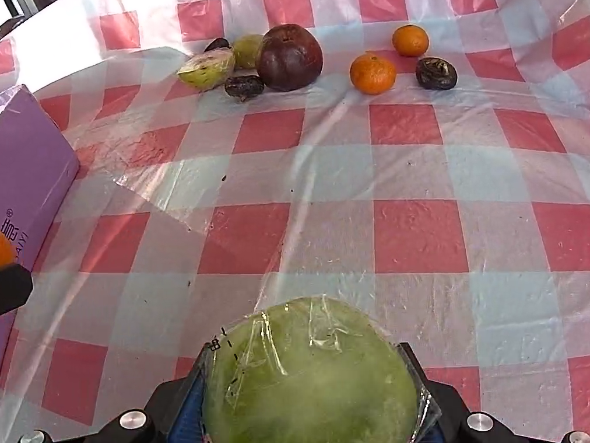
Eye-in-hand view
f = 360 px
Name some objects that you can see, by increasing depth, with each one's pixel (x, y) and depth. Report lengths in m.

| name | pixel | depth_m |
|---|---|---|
| dark red apple | [290, 58] | 0.286 |
| yellow-green fruit | [206, 70] | 0.317 |
| yellow-green fruit | [246, 48] | 0.347 |

